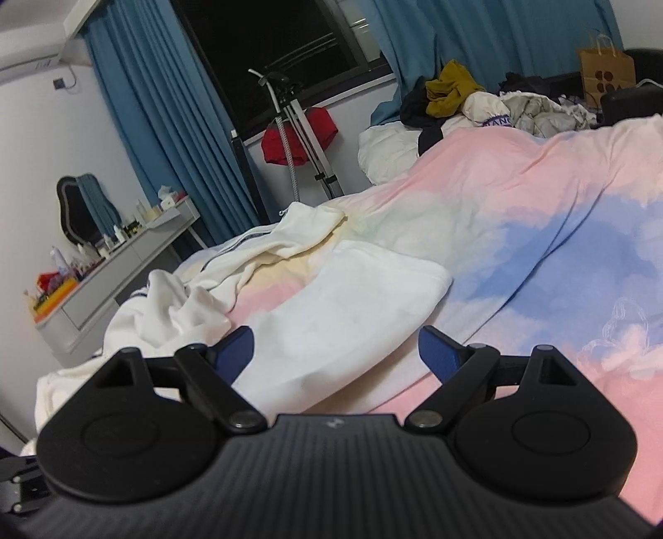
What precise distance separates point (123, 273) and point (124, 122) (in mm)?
1267

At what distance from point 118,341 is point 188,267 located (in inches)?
12.61

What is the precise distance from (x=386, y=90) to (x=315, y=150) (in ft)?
1.759

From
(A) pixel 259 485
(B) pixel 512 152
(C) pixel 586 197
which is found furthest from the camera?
(B) pixel 512 152

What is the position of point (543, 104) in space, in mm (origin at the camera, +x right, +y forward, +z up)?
(726, 809, 565)

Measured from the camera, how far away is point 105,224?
1.556 m

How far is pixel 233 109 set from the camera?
1.745 m

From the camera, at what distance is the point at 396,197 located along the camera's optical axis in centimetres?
52.3

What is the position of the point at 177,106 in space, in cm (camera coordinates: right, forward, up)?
(-103.8, 161.5, 101.6)

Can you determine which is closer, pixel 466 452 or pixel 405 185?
pixel 466 452

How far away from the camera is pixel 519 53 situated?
1059 millimetres

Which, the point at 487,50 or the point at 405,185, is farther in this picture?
the point at 487,50

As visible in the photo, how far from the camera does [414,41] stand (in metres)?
1.160

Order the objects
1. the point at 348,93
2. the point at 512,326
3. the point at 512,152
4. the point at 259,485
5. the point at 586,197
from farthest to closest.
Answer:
the point at 348,93 > the point at 512,152 > the point at 586,197 > the point at 512,326 > the point at 259,485

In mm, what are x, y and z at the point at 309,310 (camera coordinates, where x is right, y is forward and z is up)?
(-31, 328, -49)

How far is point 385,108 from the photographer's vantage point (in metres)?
1.331

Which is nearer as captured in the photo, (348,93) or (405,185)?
(405,185)

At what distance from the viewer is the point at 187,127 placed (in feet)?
5.483

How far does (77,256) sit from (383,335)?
184.3 cm

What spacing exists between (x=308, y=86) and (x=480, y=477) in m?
1.934

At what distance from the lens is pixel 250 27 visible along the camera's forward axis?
4.710 ft

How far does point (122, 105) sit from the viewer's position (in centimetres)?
162.9

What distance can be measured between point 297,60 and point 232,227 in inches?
46.41
